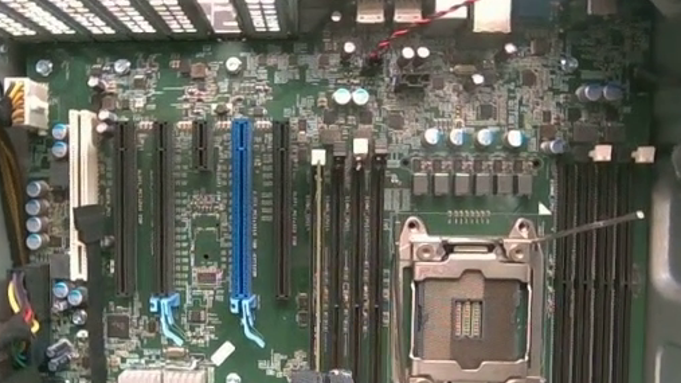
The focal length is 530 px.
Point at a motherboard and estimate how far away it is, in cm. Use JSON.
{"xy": [337, 200], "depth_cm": 26.8}
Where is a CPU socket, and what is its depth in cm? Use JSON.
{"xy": [472, 348], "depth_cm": 27.1}
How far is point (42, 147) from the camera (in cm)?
28.0
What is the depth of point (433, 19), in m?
0.248
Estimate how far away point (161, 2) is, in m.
0.222
